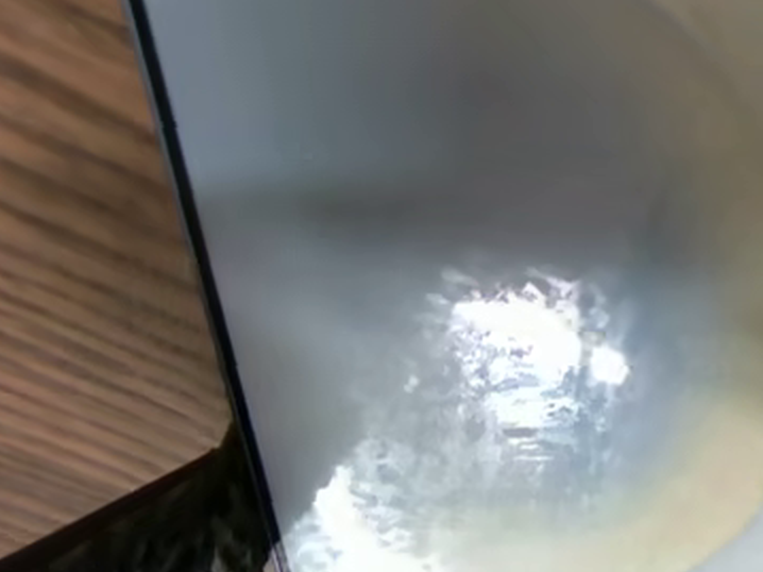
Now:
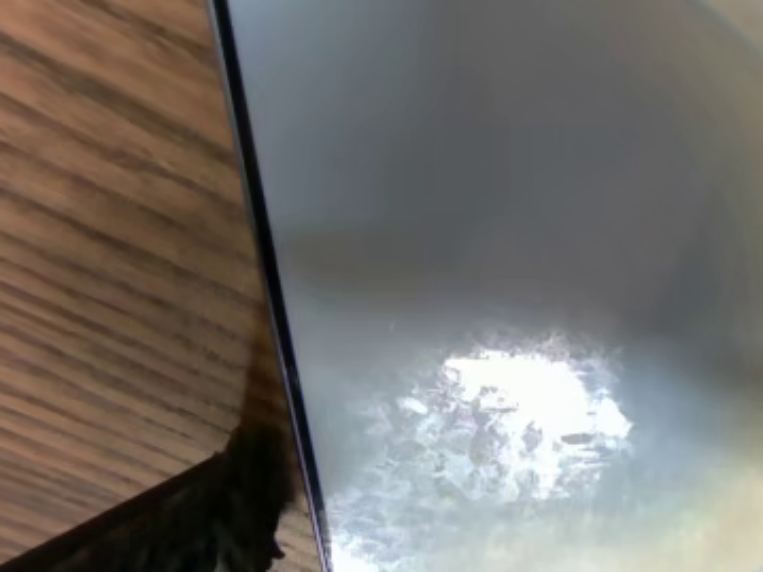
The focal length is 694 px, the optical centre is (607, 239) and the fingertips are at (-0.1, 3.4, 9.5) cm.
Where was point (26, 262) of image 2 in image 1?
out of view
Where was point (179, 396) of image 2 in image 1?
[127, 378]
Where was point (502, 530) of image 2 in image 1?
[447, 516]
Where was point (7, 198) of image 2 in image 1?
out of view
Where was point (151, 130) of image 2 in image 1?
[76, 113]
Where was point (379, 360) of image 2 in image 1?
[320, 348]
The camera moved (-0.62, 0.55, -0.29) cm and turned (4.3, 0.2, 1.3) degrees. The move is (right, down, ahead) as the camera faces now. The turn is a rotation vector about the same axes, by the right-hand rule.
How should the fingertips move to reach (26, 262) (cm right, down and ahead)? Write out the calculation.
Match in image 1: out of view, so can't triangulate
Depth ≈ 8.4 cm
Right of the camera = (x − centre x) × depth ÷ focal length = (26 − 607) × 8.4 ÷ 694 = -7.0 cm
Down from the camera = (y − centre y) × depth ÷ focal length = (262 − 239) × 8.4 ÷ 694 = 0.3 cm
Offset = (right, down, depth) − fingertips = (-7.0, 0.3, 8.4) − (-0.1, 3.4, 9.5) = (-6.9, -3.1, -1.1) cm
Would closing now pinch that exact spot? no
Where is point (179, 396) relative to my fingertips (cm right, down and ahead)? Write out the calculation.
Match in image 1: (127, 378)
Lens distortion: small
Corrected for the turn = (127, 378) rotated by (-4.3, -0.2, -1.3) degrees = (118, 445)
Parallax in x = 118 − 179 = -61 px
Pixels from centre = 118 − 607 = -489 px
Depth = (focal length × move right − pixels from centre × move ahead) ÷ parallax = (694 × (-0.62) − (-489) × (-0.29)) ÷ (-61) = (-430.28 − 141.81) ÷ (-61) = -572.09 ÷ (-61) = 9.4 cm
Right of the camera = (x − centre x) × depth ÷ focal length = (179 − 607) × 9.4 ÷ 694 = -5.8 cm
Down from the camera = (y − centre y) × depth ÷ focal length = (396 − 239) × 9.4 ÷ 694 = 2.1 cm
Offset = (right, down, depth) − fingertips = (-5.8, 2.1, 9.4) − (-0.1, 3.4, 9.5) = (-5.7, -1.3, -0.1) cm
Would closing now pinch that exact spot? no
